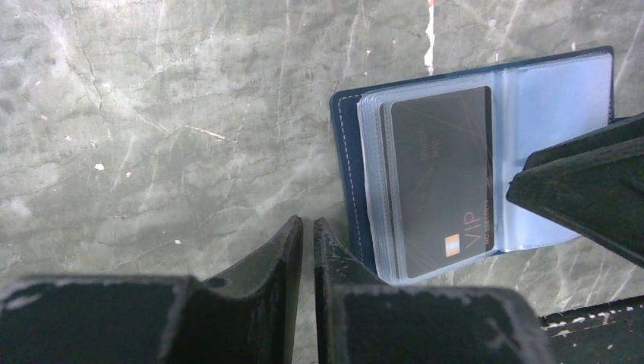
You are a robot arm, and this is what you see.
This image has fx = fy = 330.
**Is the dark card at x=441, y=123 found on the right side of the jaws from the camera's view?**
Yes.

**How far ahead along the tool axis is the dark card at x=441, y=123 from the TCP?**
Around 3.5 centimetres forward.

